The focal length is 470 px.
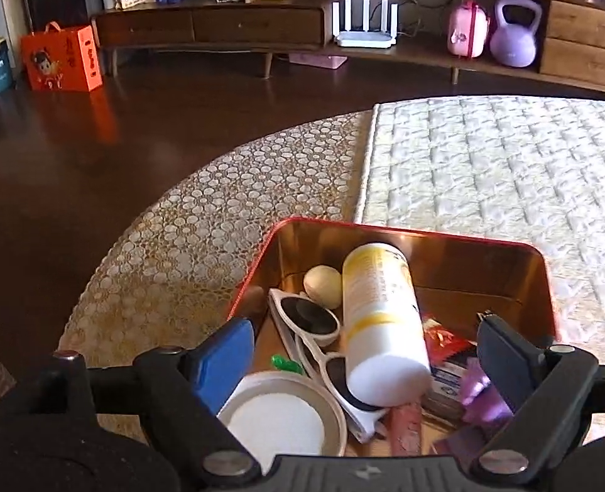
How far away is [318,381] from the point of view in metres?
0.261

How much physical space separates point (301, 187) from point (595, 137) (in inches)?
15.15

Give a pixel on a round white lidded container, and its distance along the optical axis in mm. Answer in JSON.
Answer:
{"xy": [284, 416], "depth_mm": 248}

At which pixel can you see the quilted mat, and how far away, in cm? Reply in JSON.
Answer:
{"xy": [592, 183], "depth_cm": 43.2}

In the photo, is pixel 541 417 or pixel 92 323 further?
pixel 92 323

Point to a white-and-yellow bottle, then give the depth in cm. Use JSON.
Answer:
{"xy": [381, 318], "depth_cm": 25.0}

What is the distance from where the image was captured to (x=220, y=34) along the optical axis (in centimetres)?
180.4

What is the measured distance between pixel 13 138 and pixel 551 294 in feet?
7.006

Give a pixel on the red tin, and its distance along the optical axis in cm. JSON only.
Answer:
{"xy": [520, 283], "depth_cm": 30.1}

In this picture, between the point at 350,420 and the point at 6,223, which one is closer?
the point at 350,420

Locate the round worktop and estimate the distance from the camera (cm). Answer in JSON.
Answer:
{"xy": [221, 196], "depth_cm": 46.3}

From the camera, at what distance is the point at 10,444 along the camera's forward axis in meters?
0.060

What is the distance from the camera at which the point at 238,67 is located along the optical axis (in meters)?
2.036

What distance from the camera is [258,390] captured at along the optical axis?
0.260 metres

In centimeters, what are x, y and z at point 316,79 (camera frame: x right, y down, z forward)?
(5.0, -69.4, 188.6)

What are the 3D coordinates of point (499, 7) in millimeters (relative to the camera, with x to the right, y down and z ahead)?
(704, -874, 1453)

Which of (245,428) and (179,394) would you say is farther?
(245,428)

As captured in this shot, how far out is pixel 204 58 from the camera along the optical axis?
7.116 feet

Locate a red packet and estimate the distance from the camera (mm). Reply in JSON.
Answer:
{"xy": [444, 340], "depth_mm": 273}

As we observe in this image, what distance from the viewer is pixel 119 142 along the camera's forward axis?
1609 millimetres

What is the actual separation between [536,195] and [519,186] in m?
0.022

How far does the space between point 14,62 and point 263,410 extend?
2813 mm

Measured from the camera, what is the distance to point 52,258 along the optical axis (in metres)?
1.175
